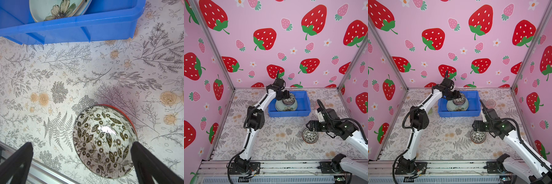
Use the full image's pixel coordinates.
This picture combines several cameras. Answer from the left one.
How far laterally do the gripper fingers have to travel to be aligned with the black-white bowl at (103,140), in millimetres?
50 to the right

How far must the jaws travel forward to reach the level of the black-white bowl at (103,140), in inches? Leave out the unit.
3.7

